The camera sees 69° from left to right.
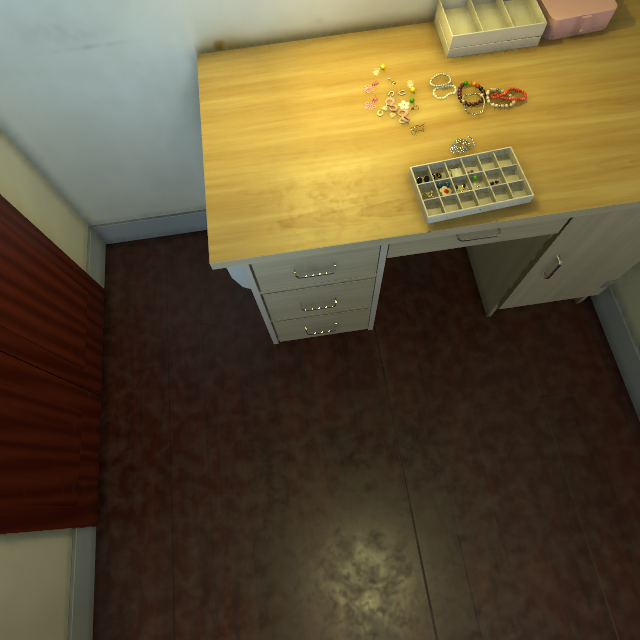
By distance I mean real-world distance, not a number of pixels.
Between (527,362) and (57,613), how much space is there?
1593mm

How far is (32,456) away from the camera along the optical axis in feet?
3.91

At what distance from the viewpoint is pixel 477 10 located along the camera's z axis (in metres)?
1.14

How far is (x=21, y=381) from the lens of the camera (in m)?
1.20

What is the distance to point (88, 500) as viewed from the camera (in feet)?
4.70

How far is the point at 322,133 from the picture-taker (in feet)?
3.48

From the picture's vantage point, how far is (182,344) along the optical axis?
1.69m

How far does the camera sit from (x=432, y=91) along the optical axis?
3.585ft

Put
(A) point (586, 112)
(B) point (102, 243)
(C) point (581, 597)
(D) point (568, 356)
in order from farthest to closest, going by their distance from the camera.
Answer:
(B) point (102, 243) > (D) point (568, 356) > (C) point (581, 597) > (A) point (586, 112)

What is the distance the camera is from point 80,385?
1487 millimetres

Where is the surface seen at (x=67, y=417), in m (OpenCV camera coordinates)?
(-0.747, 0.288, 1.378)

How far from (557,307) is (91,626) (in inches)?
71.65

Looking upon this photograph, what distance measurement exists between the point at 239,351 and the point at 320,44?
0.99m

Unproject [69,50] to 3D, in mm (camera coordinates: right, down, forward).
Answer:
(-602, -648, 1120)

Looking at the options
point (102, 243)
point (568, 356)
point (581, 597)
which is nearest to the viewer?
point (581, 597)

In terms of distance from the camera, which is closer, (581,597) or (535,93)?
(535,93)

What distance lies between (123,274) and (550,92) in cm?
152.4

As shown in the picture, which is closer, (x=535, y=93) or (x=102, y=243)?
(x=535, y=93)

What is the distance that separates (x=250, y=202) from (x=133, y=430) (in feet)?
3.22

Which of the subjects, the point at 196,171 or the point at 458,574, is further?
the point at 196,171

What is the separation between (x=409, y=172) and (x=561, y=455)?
1073mm

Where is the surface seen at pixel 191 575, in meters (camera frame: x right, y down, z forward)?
(-0.389, 0.774, 1.410)

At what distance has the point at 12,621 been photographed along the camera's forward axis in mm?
1070
